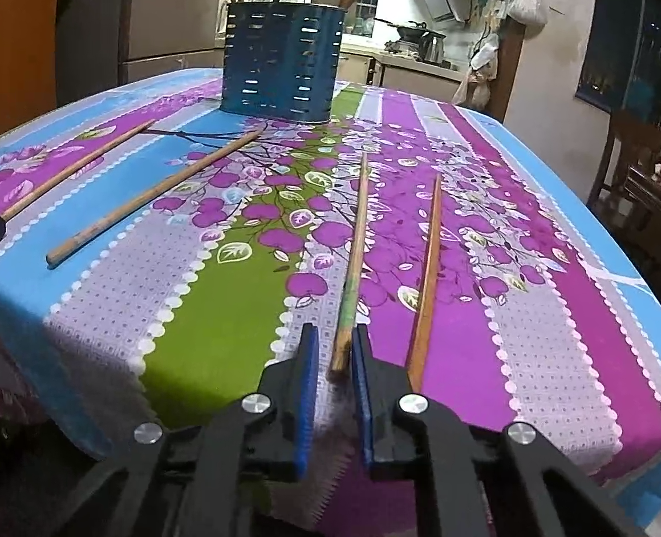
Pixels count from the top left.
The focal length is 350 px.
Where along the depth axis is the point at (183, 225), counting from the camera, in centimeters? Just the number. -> 19
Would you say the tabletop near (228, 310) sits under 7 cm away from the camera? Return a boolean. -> false
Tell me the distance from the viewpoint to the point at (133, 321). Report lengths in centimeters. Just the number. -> 13
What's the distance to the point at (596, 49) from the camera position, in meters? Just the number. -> 1.11
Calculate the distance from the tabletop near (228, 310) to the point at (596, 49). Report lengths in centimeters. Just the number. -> 202
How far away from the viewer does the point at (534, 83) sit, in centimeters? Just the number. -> 124
